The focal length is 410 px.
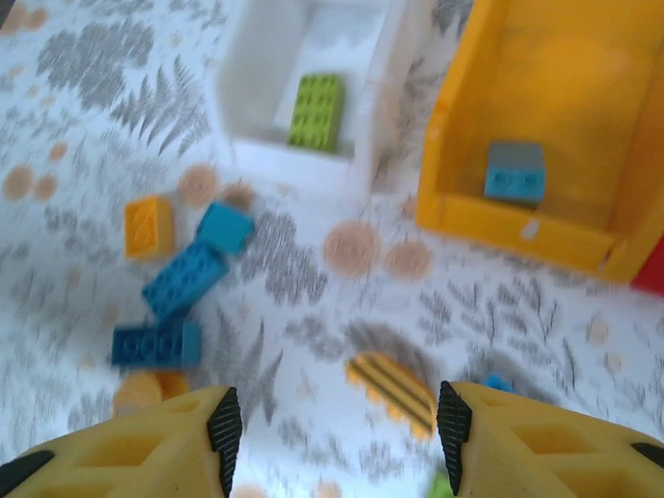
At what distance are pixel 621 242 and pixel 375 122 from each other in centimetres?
14.3

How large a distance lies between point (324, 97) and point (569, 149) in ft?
0.563

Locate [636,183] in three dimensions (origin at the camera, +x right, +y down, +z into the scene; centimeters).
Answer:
(16.3, -3.5, 21.6)

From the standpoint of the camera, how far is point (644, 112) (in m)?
0.244

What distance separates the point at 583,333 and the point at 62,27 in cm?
57.4

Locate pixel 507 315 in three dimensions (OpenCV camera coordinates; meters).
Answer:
(0.108, 0.042, 0.253)

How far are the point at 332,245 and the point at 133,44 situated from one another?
307mm

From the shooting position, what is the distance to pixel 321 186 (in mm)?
275

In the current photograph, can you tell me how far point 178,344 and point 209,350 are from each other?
2.4 centimetres

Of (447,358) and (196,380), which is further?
(196,380)

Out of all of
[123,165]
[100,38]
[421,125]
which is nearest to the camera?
[421,125]

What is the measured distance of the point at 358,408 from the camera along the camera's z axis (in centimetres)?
26.6

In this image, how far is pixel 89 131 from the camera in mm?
395

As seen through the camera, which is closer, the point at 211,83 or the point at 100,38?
the point at 211,83

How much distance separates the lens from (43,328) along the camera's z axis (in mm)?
357

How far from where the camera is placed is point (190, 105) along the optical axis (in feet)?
1.198

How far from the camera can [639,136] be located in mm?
239

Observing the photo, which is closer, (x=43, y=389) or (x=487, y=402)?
(x=487, y=402)

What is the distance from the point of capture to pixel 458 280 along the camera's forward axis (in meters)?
0.266

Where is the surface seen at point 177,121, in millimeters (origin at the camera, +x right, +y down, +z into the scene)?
(-142, -115, 365)

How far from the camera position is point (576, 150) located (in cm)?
26.0

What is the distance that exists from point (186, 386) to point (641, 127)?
35.1 cm

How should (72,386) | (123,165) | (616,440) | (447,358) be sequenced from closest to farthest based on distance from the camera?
(616,440) → (447,358) → (72,386) → (123,165)
